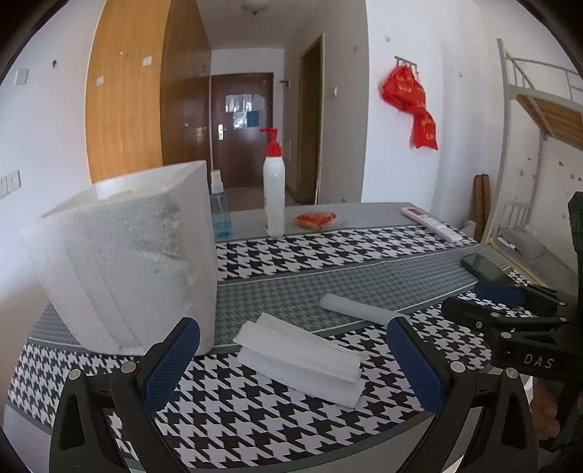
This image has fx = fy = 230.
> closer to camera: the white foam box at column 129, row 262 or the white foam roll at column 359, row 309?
The white foam box.
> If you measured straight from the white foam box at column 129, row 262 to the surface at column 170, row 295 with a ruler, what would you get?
Roughly 4 centimeters.
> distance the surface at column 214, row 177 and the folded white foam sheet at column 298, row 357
Roughly 33 centimeters.
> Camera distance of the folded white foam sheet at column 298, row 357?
Roughly 18 centimeters.
